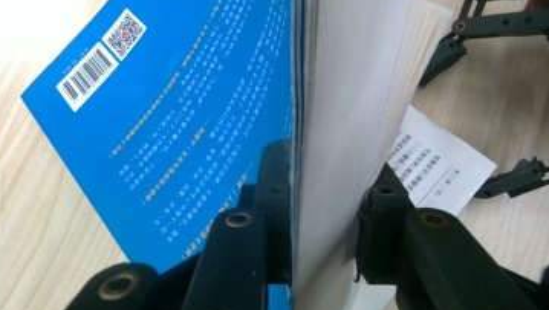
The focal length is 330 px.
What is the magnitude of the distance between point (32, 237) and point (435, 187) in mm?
256

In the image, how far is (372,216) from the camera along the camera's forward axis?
0.08m

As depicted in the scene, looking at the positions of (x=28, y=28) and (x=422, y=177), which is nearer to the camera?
(x=422, y=177)

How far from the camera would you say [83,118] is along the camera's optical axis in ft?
0.76

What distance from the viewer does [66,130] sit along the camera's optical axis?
232 millimetres

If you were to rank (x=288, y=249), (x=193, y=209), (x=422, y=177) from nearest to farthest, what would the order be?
(x=288, y=249) → (x=422, y=177) → (x=193, y=209)

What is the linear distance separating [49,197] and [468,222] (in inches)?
11.12

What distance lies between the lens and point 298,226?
74mm

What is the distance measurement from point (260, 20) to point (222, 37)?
0.03m

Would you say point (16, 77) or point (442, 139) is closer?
point (442, 139)

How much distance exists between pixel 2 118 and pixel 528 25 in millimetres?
343

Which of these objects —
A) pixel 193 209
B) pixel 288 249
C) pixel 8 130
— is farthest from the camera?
pixel 8 130

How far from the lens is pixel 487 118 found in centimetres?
22.6

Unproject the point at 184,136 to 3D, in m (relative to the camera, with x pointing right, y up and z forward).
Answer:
(-0.060, 0.012, 0.222)

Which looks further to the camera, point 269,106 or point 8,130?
point 8,130

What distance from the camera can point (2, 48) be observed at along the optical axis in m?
0.25

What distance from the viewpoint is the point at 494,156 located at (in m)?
0.22

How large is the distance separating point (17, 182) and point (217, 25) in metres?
0.18

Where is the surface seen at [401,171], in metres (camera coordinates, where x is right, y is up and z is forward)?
(0.071, -0.009, 0.182)

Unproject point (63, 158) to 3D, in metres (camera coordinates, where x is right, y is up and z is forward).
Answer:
(-0.144, -0.002, 0.229)

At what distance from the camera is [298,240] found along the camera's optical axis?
75 mm

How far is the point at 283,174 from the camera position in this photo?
0.308 ft
